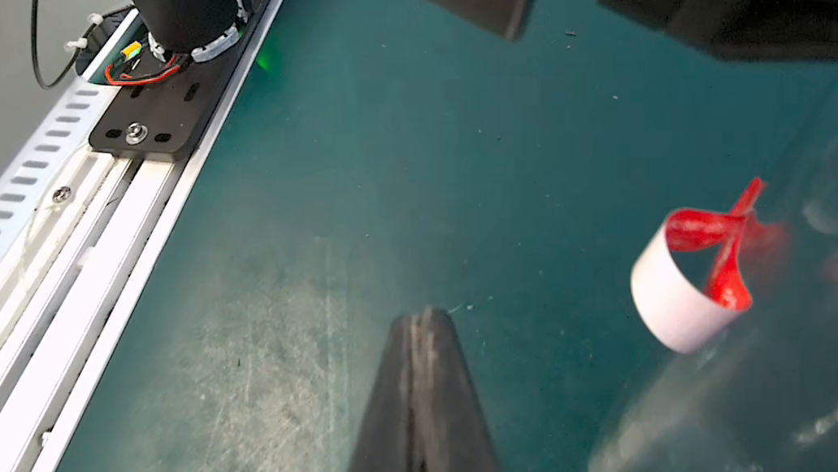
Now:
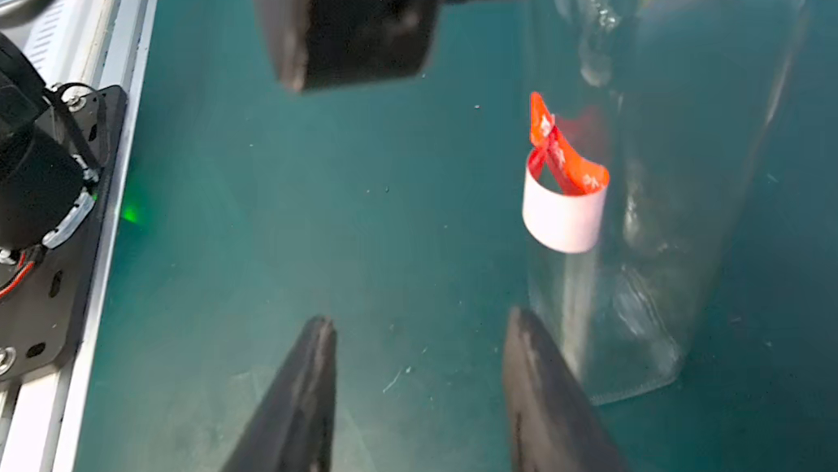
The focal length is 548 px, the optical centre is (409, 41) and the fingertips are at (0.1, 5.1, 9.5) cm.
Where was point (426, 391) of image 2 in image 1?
[480, 334]
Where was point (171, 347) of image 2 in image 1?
[265, 186]
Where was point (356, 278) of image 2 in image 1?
[442, 204]
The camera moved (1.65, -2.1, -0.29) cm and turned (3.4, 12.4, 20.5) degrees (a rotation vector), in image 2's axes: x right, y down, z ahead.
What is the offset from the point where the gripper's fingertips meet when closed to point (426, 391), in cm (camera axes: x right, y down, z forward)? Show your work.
Match in image 1: (480, 334)
Lens distortion: small, but non-square pixels can throw off triangulation
Estimated depth ~ 25.7 cm
Right of the camera ~ 0.8 cm
Down from the camera ~ 15.3 cm
From the fingertips = (right, down, depth) - fingertips = (0.8, 15.3, 25.7) - (0.1, 5.1, 9.5) = (0.7, 10.2, 16.2) cm
Would the fingertips close on that exact spot? no
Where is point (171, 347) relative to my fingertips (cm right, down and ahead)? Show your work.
Match in image 1: (265, 186)
Lens distortion: small, but non-square pixels can throw off triangulation
Estimated depth ~ 30.0 cm
Right of the camera ~ -13.1 cm
Down from the camera ~ 15.7 cm
From the fingertips = (right, down, depth) - fingertips = (-13.1, 15.7, 30.0) - (0.1, 5.1, 9.5) = (-13.2, 10.6, 20.5) cm
Would the fingertips close on that exact spot? no
